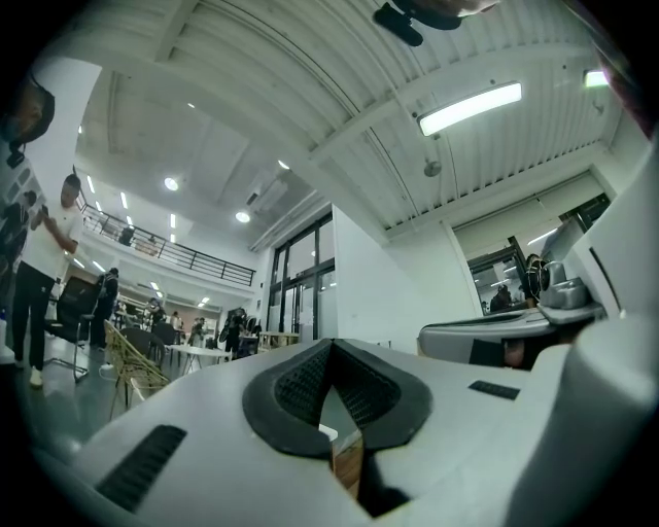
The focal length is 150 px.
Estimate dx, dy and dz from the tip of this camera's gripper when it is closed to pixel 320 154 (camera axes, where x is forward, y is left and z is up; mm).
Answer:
(1203, 106, 1087)

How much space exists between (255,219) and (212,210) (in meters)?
1.711

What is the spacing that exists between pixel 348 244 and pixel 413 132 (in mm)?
2411

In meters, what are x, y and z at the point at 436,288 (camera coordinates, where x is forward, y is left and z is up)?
(1.982, -1.518, -0.380)

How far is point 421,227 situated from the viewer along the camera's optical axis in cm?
233.6

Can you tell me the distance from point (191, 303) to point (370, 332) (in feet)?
22.301

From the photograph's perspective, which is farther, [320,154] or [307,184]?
[307,184]

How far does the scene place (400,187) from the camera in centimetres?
186.9

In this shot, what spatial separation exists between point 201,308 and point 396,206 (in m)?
7.524

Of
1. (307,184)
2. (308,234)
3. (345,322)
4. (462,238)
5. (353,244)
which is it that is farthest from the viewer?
(308,234)

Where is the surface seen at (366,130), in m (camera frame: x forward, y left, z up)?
(1.216, -0.339, 1.283)

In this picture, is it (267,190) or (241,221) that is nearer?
(267,190)

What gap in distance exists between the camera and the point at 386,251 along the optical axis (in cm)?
269.8

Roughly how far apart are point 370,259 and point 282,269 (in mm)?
3415

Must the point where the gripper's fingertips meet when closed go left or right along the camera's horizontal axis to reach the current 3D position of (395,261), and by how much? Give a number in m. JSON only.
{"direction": "right", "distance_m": 1.096}

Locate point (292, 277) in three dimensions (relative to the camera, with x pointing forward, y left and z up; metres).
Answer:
(4.655, 1.162, -0.457)

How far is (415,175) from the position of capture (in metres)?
1.673

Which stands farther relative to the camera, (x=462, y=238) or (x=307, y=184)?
(x=307, y=184)

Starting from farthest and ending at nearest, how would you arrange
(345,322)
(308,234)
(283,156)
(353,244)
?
(308,234), (353,244), (345,322), (283,156)

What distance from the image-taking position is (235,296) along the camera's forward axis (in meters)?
5.330

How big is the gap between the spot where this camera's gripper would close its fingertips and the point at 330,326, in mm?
3585

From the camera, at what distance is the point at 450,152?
1323 mm

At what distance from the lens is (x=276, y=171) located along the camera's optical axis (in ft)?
12.872

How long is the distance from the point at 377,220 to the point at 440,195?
3.471ft

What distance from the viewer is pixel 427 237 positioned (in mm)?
2268

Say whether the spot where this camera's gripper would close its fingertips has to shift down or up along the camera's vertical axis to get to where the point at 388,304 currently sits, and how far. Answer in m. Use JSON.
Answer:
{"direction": "down", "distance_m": 0.625}

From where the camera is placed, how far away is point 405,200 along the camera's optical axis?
206.6 cm
